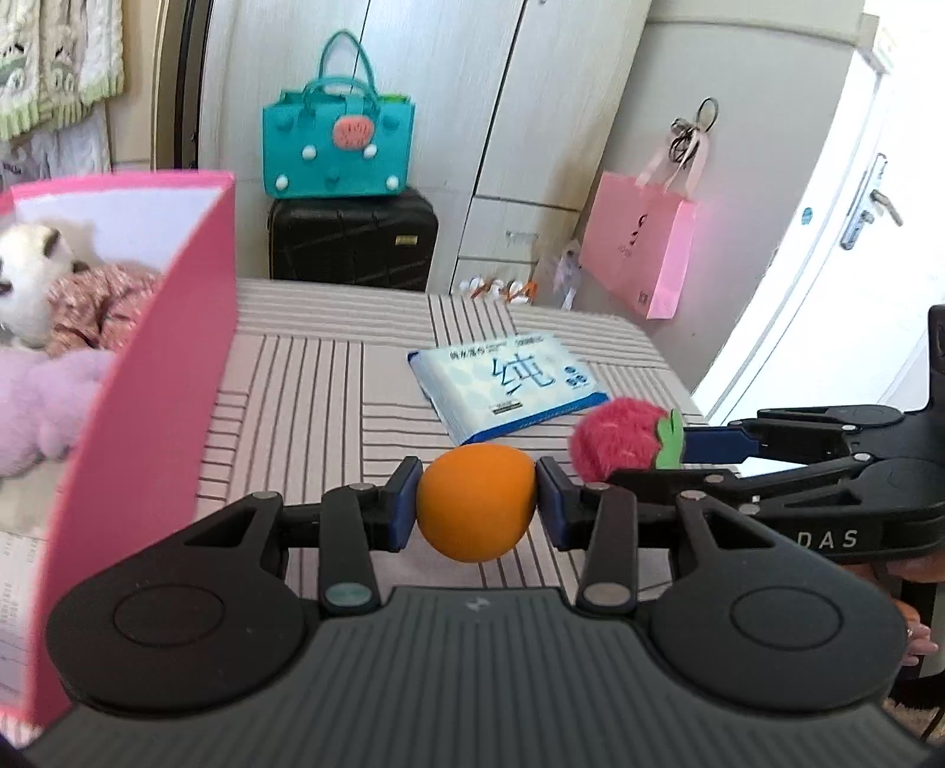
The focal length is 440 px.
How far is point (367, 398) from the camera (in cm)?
26.8
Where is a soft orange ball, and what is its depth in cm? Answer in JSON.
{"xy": [476, 504], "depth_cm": 12.5}
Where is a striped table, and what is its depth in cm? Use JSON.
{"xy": [308, 378], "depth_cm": 26.6}
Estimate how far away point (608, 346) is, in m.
0.390
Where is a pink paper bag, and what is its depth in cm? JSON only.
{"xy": [644, 249], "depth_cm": 85.7}
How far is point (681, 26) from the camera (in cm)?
77.3
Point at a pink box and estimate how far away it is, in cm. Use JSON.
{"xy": [178, 367], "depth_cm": 15.8}
